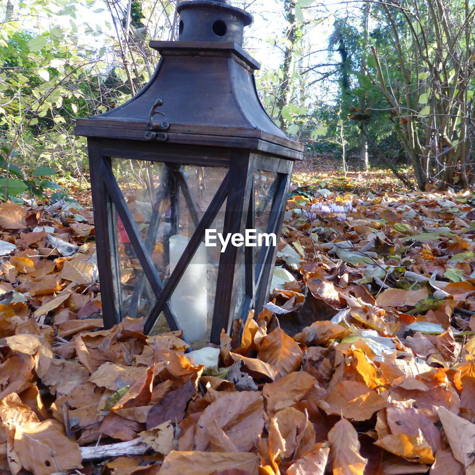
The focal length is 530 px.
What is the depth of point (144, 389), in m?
0.570
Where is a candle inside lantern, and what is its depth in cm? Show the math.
Position in the image: (190, 291)
Endpoints: (183, 235), (196, 341)
Size in pixels = sqrt((196 - 183)**2 + (341 - 235)**2) = 107 px
Physical size ~ 14.4 cm
Distance from the camera = focal length * physical size / size in pixels = 530 * 14.4 / 107 = 71.3 cm
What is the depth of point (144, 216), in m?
0.693
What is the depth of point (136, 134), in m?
0.615
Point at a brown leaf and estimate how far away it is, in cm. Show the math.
Position in the image: (233, 419)
Endpoints: (195, 436), (262, 406)
Size in pixels = sqrt((262 - 195)**2 + (436 - 406)**2) = 73 px
Physical size ~ 7.7 cm
Distance from the camera = focal length * physical size / size in pixels = 530 * 7.7 / 73 = 55.9 cm
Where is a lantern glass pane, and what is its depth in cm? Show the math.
Position in the image: (169, 239)
Endpoints: (161, 163), (189, 343)
Size in pixels = sqrt((189 - 161)**2 + (343 - 163)**2) = 182 px
Physical size ~ 24.1 cm
Distance from the camera = focal length * physical size / size in pixels = 530 * 24.1 / 182 = 70.2 cm
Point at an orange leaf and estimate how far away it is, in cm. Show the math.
Position in the image: (353, 401)
Endpoints: (321, 400), (386, 403)
Size in pixels = sqrt((386 - 321)**2 + (403 - 400)**2) = 65 px
Physical size ~ 6.8 cm
Distance from the camera = focal length * physical size / size in pixels = 530 * 6.8 / 65 = 55.4 cm
